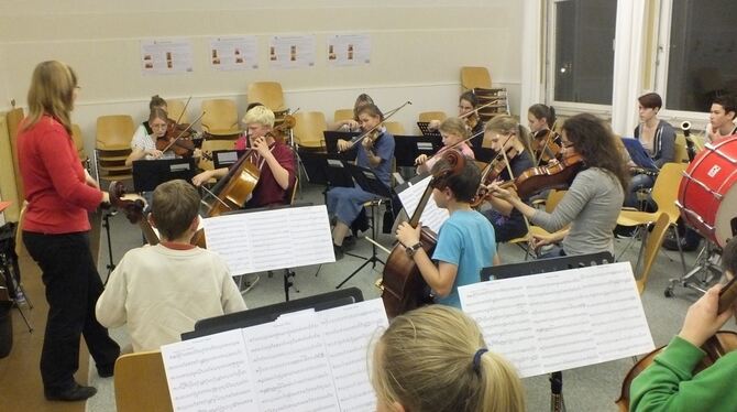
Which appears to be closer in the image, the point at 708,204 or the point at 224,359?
the point at 224,359

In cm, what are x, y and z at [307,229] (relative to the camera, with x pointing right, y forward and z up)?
(-30, 295, -12)

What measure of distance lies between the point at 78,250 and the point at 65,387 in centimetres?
70

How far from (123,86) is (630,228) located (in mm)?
5701

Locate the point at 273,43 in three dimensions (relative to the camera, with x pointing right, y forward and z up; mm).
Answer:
(-1207, 7570, 2058)

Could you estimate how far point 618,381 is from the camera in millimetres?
3020

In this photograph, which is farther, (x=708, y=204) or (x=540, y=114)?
(x=540, y=114)

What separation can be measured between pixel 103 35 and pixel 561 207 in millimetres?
5916

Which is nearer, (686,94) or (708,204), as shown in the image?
(708,204)

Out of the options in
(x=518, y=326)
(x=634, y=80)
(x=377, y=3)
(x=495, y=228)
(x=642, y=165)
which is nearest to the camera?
(x=518, y=326)

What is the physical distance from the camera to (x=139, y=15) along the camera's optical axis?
22.9ft

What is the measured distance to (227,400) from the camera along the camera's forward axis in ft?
4.89

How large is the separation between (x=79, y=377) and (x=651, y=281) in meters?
3.76

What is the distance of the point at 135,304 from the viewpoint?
6.76 ft

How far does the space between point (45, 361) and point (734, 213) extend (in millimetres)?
3559

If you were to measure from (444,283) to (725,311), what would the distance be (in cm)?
107

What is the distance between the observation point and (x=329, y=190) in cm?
534

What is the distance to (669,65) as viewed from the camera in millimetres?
6203

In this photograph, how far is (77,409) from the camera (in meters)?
2.84

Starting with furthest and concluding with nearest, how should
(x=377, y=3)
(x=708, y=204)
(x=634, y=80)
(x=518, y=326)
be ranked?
(x=377, y=3) > (x=634, y=80) > (x=708, y=204) > (x=518, y=326)

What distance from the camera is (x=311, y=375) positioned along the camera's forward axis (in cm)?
158

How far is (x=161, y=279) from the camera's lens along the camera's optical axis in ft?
6.65

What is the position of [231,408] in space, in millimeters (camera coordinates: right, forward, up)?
(-342, 1491, -504)
